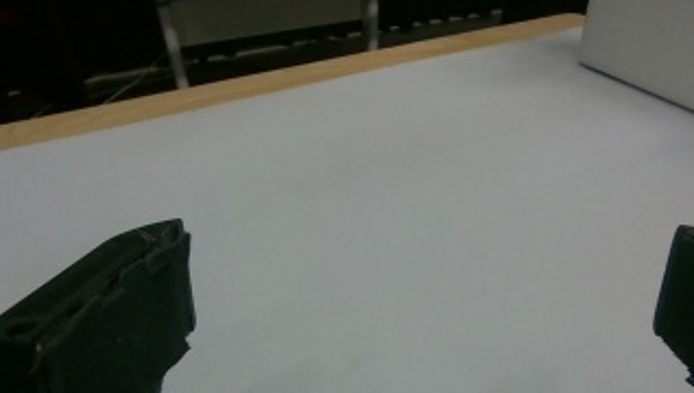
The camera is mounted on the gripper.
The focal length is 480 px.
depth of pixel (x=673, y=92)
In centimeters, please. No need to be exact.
~41cm

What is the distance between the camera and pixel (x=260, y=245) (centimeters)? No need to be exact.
~27cm

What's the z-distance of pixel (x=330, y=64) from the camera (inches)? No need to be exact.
~21in

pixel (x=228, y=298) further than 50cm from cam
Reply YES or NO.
NO

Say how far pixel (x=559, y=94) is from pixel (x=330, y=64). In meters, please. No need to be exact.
~0.25m

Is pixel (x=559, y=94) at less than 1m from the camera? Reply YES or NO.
YES

